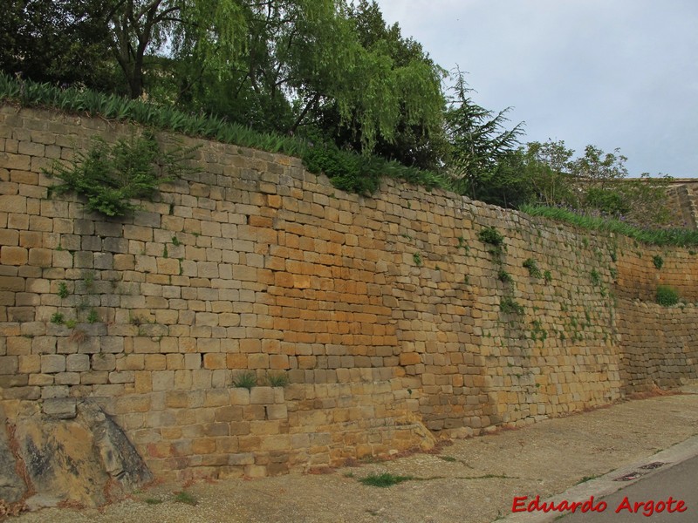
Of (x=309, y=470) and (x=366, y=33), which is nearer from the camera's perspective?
(x=309, y=470)

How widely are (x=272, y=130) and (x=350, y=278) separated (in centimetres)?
392

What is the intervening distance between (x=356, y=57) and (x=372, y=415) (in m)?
6.18

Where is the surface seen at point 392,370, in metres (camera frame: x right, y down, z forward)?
(0.71, 1.77, 11.41)

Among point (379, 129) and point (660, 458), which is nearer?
point (660, 458)

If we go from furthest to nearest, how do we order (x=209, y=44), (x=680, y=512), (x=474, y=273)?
(x=474, y=273), (x=209, y=44), (x=680, y=512)

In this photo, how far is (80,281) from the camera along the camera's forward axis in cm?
843

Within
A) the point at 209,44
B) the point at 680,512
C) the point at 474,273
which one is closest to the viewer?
the point at 680,512

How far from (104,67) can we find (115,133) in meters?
3.71

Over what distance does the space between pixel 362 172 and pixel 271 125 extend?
2.83 m

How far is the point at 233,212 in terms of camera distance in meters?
9.90

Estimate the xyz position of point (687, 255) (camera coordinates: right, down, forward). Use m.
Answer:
(10.07, -0.17, 20.75)

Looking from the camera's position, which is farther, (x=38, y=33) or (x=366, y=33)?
(x=366, y=33)

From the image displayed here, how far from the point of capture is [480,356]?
13156 mm

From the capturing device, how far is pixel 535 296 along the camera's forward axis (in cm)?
1506

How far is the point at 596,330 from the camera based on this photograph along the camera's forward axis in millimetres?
16656

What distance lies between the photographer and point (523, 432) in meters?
12.7

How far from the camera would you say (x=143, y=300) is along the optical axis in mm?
8812

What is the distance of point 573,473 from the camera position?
939cm

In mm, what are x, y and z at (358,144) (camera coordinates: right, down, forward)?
(187, -2398, 14273)

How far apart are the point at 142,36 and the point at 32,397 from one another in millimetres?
7458

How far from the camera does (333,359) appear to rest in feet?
34.5

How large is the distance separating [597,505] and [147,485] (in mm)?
5001
